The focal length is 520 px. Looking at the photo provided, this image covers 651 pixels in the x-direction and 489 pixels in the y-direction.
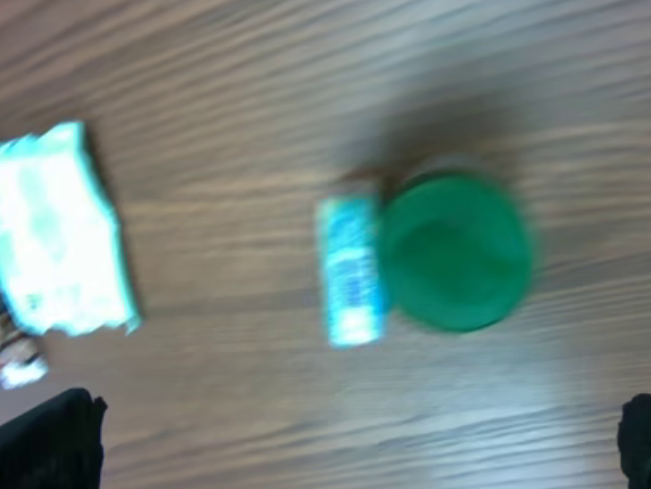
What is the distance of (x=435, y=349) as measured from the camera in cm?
30.6

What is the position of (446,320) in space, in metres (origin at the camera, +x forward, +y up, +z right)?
(0.209, -0.031, 0.050)

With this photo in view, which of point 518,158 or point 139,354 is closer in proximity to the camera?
point 518,158

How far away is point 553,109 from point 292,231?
15.8cm

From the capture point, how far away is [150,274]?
33.9cm

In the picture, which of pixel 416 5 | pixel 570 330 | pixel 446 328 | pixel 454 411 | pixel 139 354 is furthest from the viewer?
pixel 139 354

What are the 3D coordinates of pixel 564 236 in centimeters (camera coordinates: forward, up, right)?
(26.7, 0.4, 12.9)

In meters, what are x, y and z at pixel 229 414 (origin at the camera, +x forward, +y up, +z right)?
(0.357, -0.114, -0.063)

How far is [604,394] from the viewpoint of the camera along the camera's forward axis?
287mm

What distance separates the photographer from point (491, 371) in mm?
301

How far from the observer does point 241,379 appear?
34.7 cm

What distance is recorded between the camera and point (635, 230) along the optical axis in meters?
0.26

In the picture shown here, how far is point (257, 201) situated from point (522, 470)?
23.3 cm

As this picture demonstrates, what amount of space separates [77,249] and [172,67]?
12.2 centimetres

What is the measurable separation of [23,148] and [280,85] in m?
0.15

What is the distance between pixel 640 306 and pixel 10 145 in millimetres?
365

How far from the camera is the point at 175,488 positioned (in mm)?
389

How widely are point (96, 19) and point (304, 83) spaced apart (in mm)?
125

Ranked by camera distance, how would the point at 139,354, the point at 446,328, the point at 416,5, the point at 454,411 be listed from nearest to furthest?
1. the point at 446,328
2. the point at 416,5
3. the point at 454,411
4. the point at 139,354

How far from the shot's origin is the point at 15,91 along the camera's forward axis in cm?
32.3

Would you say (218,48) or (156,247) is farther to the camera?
(156,247)

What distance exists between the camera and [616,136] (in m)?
0.25
